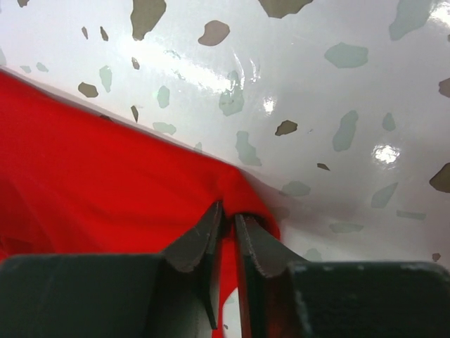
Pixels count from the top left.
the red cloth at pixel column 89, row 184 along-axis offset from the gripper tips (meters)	0.030
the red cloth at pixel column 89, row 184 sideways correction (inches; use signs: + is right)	-3.7
